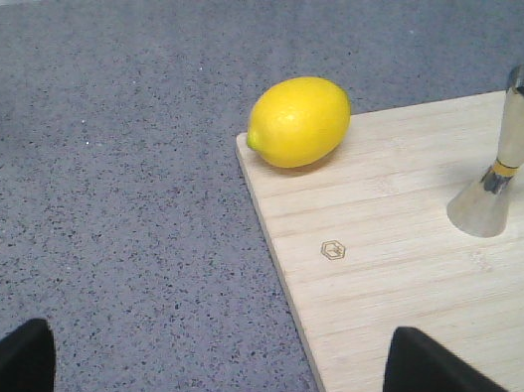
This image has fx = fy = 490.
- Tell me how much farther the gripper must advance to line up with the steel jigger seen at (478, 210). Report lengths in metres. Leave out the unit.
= 0.225
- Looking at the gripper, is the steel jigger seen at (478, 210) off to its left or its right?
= right
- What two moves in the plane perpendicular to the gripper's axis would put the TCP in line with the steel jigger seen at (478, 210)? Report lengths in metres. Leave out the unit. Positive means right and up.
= [0.181, -0.044]
